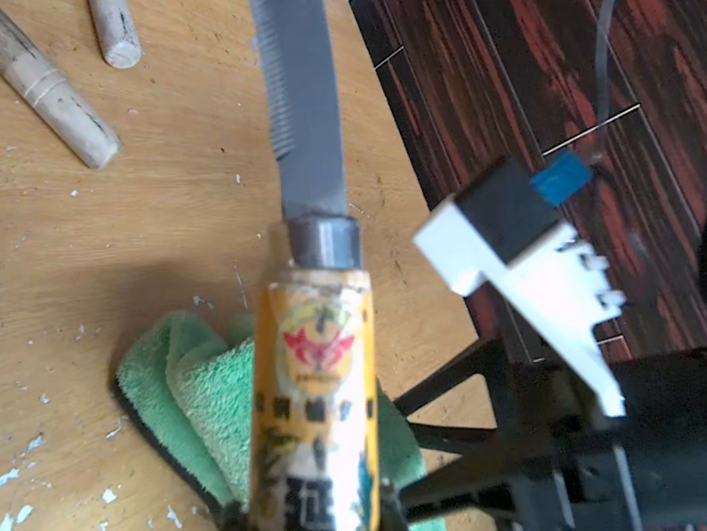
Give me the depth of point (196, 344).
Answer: Roughly 24.3 cm from the viewpoint.
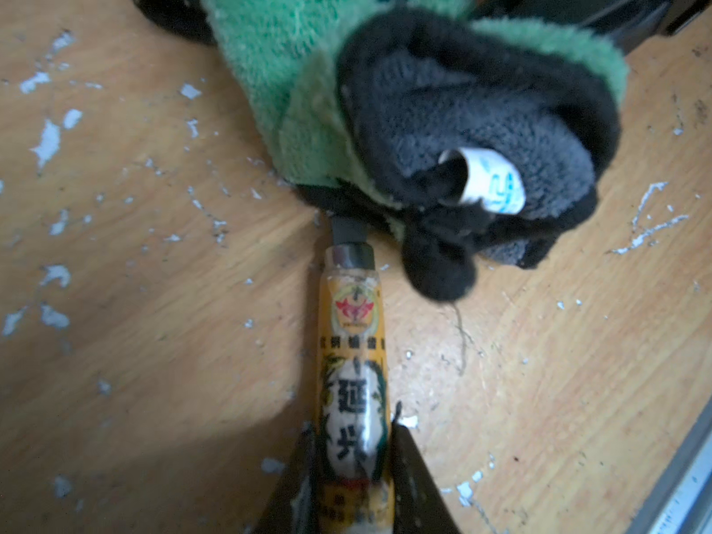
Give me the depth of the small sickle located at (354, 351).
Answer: Roughly 8.3 cm from the viewpoint.
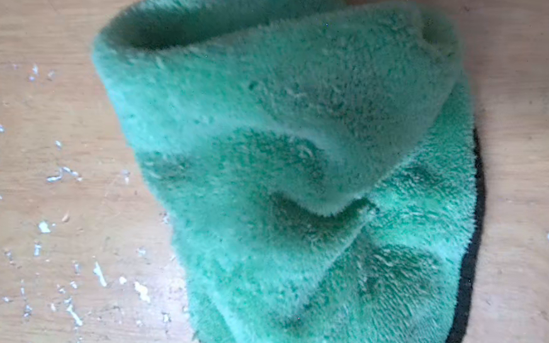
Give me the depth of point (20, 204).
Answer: Roughly 23.7 cm from the viewpoint.
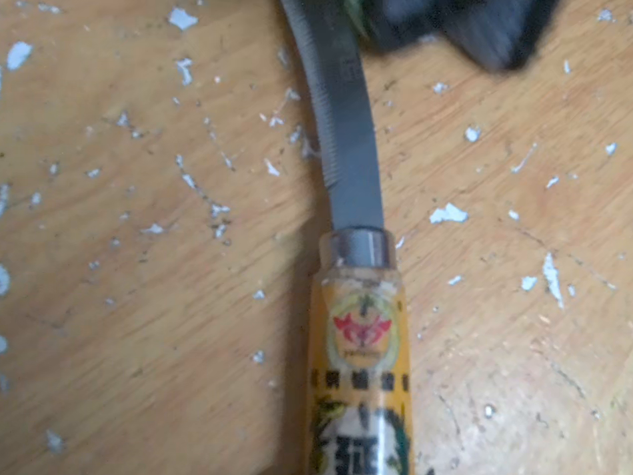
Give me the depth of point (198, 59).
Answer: Roughly 11.5 cm from the viewpoint.
